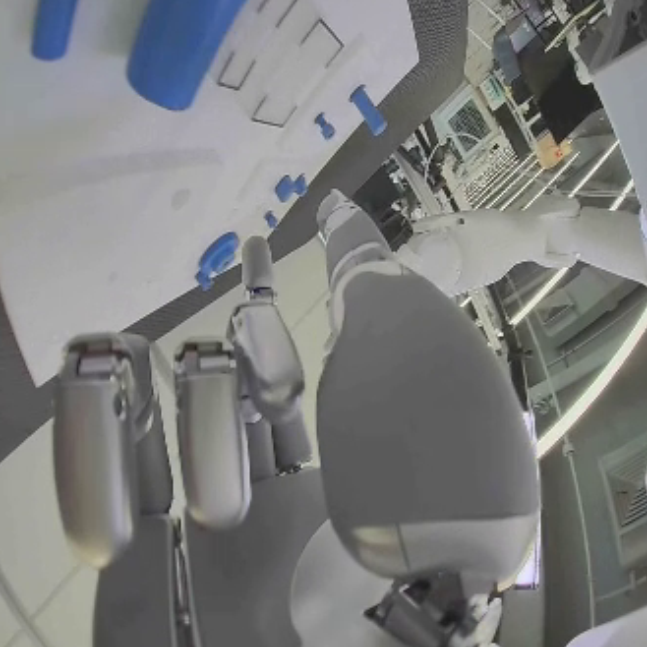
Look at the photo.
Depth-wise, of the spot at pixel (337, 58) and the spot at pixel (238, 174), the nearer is the spot at pixel (337, 58).
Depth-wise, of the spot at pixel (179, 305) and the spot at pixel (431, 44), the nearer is the spot at pixel (431, 44).
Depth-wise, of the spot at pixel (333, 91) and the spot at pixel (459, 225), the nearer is the spot at pixel (333, 91).
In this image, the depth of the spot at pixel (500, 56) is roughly 122 centimeters.
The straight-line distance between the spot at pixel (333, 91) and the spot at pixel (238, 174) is 11 centimeters.
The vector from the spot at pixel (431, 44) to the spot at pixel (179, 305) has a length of 47 centimeters.
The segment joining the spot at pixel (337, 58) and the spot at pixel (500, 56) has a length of 208 centimeters.
